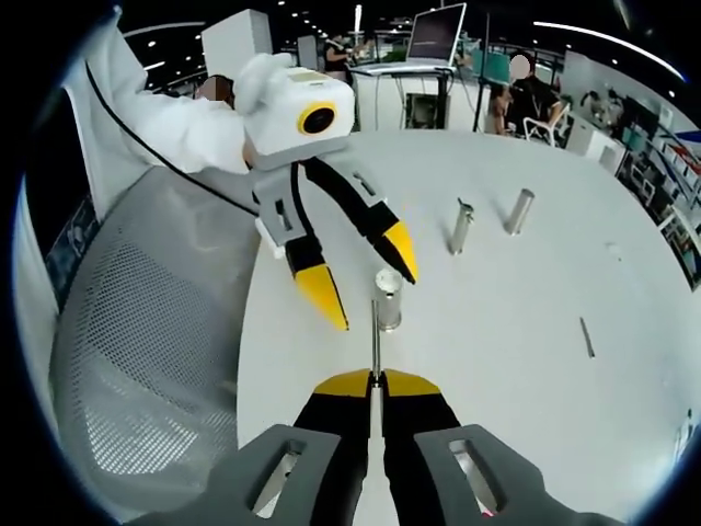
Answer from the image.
Question: Find the distance between the point at (337, 214) and the point at (262, 403). (in inches) Roughly is fine. Digits only.
Answer: 10

Question: What's the range from the camera to the point at (263, 155) (inches)? Roughly is fine. Digits only.
Answer: 5

Question: Now find how far the point at (490, 274) is from the point at (451, 153). (in inches) Roughly is fine. Digits only.
Answer: 12

Question: Check whether the distance from the camera to the point at (459, 450) exceeds 1 in. Return a boolean.
Answer: True

